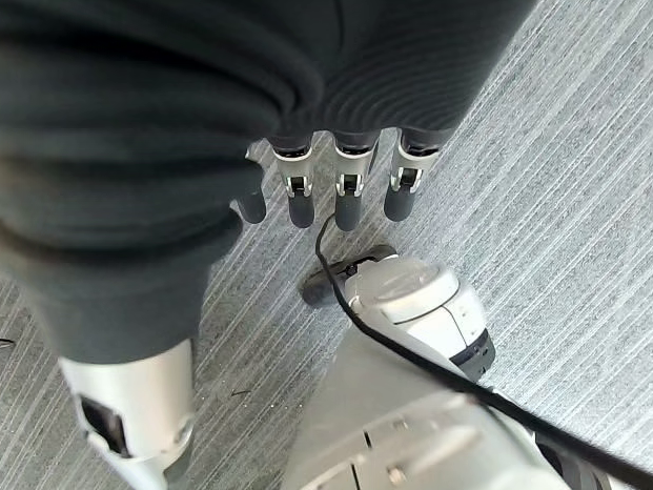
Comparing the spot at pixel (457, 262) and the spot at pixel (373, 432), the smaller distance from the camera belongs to the spot at pixel (373, 432).
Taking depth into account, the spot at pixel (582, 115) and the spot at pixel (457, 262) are 289 millimetres apart.
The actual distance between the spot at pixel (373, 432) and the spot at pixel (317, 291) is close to 455 millimetres.
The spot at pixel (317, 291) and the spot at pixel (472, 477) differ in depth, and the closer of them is the spot at pixel (472, 477).
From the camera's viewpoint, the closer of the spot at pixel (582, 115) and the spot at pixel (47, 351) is the spot at pixel (582, 115).
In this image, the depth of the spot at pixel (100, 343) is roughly 61 millimetres.
